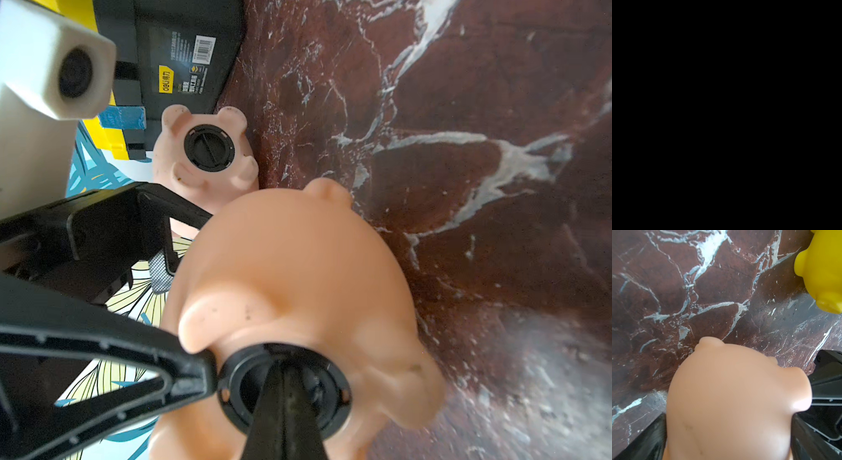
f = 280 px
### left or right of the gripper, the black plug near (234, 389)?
Left

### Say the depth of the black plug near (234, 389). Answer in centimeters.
8.7 cm

